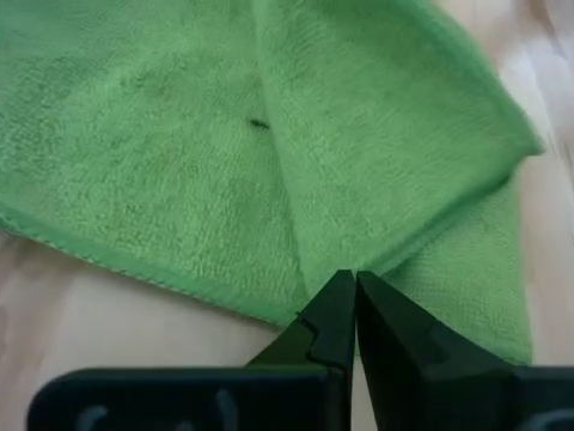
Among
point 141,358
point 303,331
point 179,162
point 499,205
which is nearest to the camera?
point 303,331

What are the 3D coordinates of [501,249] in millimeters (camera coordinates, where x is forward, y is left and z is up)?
(147, -86, -14)

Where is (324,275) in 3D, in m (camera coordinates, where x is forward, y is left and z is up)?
(0.119, -0.012, -0.019)

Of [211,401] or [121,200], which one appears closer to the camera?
[211,401]

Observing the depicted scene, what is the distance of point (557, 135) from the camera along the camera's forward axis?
0.23 meters

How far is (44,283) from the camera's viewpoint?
0.348ft

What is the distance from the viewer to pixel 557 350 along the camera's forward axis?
14.8 cm

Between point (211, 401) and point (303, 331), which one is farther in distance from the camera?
point (303, 331)

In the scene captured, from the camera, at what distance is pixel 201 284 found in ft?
0.37

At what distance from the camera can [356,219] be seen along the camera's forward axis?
130 mm

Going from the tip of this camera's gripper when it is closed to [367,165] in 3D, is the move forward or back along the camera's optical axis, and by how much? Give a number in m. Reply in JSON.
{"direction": "forward", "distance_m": 0.034}

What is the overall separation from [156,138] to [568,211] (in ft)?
0.67

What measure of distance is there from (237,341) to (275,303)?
0.049 feet

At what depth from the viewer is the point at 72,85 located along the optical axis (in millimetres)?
128

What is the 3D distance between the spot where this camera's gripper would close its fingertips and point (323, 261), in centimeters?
1.6

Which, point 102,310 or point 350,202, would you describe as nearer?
point 102,310

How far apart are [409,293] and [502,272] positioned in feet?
0.15

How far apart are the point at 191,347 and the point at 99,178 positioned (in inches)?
2.18

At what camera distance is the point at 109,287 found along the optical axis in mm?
110

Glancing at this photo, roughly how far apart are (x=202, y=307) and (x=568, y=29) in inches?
15.04

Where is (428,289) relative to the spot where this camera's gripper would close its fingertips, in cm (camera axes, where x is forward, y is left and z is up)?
(1.8, -2.8, -0.5)

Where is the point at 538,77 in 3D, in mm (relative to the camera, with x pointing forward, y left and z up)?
(254, -175, 96)

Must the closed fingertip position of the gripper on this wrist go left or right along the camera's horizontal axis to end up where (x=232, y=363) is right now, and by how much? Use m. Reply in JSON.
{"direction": "left", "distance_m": 0.034}

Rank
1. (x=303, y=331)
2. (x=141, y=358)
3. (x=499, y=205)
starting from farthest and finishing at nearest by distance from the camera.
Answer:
(x=499, y=205)
(x=141, y=358)
(x=303, y=331)

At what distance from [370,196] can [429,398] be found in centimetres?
9.0

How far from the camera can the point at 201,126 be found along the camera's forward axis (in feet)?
0.45

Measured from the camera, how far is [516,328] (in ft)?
0.42
